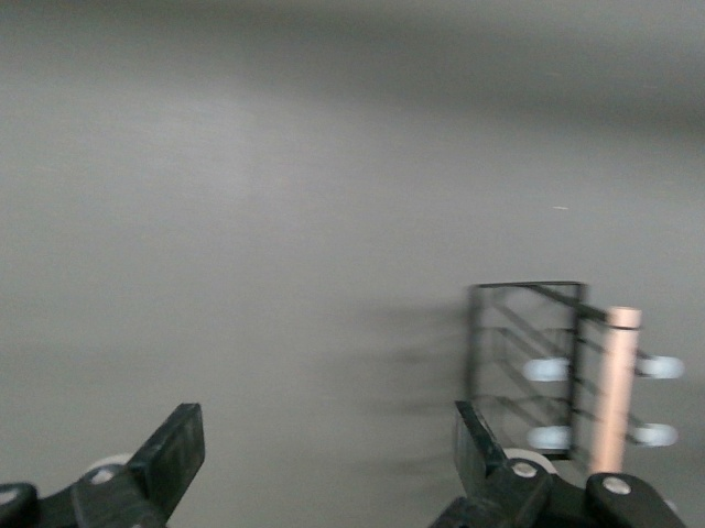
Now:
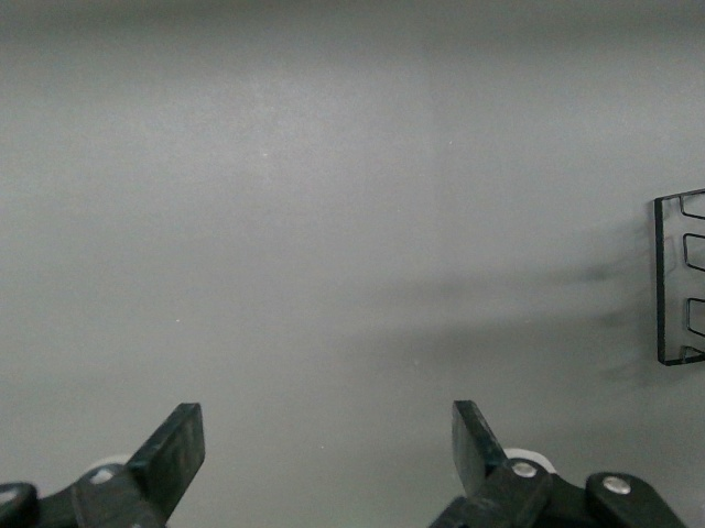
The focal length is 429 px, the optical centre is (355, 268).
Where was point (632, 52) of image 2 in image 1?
[462, 129]
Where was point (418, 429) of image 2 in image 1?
[190, 502]
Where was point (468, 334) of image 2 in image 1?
[257, 402]
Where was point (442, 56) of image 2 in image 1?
[260, 96]
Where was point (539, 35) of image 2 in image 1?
[366, 93]
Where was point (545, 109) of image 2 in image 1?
[366, 171]
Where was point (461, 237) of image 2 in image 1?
[259, 293]
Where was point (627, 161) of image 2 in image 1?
[447, 240]
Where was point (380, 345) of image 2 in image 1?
[156, 401]
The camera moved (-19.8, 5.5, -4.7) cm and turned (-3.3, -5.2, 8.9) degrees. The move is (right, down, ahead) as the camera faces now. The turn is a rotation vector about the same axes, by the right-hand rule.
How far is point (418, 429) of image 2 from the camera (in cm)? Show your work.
In image 1: (190, 502)
Lens distortion: small
Corrected for the turn = (190, 502) rotated by (3.3, 5.2, -8.9) degrees = (271, 484)
Parallax in x = 271 - 418 = -147 px
Pixels from centre = 271 - 355 = -84 px
Depth = (focal length * move right - pixels from centre * move ahead) / parallax = (429 * (-19.8) - (-84) * (-4.7)) / (-147) = (-8494.2 - 394.8) / (-147) = -8889 / (-147) = 60.5 cm
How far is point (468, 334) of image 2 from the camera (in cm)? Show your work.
In image 1: (257, 402)
Lens distortion: small
Corrected for the turn = (257, 402) rotated by (3.3, 5.2, -8.9) degrees = (318, 384)
Parallax in x = 318 - 468 = -150 px
Pixels from centre = 318 - 355 = -37 px
Depth = (focal length * move right - pixels from centre * move ahead) / parallax = (429 * (-19.8) - (-37) * (-4.7)) / (-150) = (-8494.2 - 173.9) / (-150) = -8668.1 / (-150) = 57.8 cm
